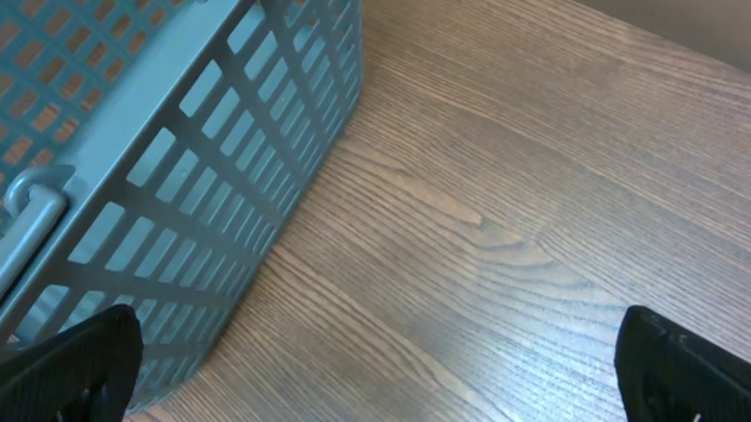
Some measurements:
The end effector points straight at the grey basket at (255, 45) after shifting 5.6 centimetres to the left and 3.0 centimetres up.
The grey basket at (255, 45) lies ahead of the gripper tips, along the gripper axis, by 15.4 centimetres.
